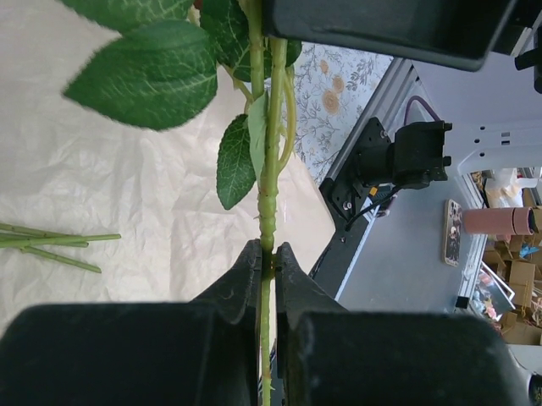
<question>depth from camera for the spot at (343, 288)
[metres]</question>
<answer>0.518</answer>
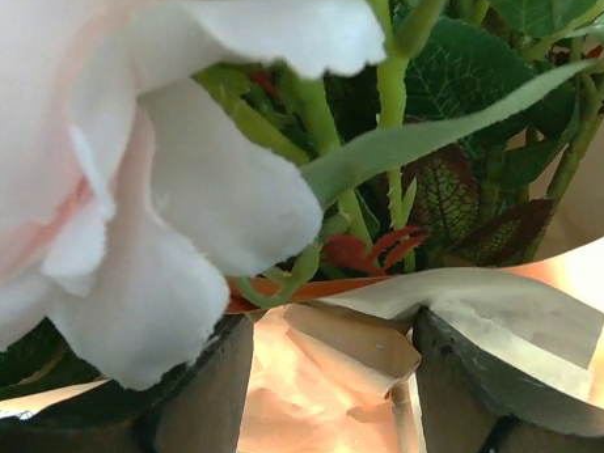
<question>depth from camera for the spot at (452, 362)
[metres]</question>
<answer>0.098</answer>
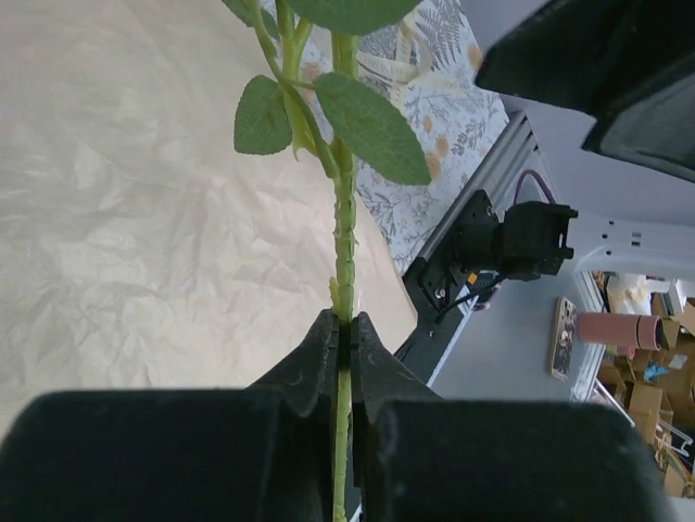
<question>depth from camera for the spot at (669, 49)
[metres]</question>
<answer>0.162</answer>
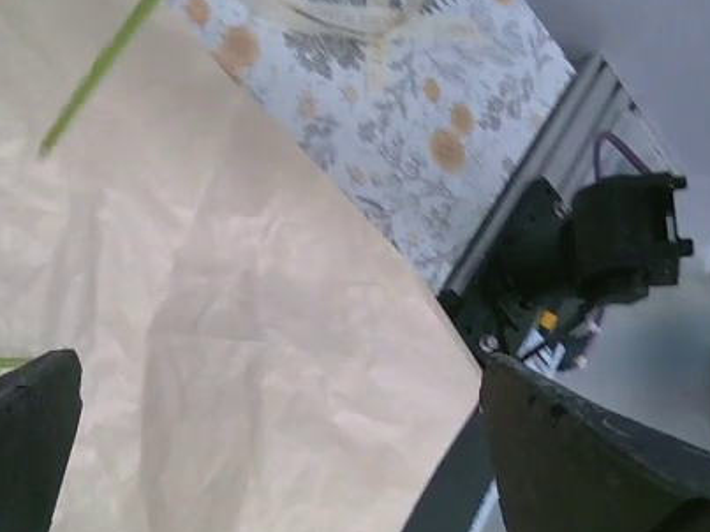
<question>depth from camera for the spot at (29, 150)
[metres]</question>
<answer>0.383</answer>
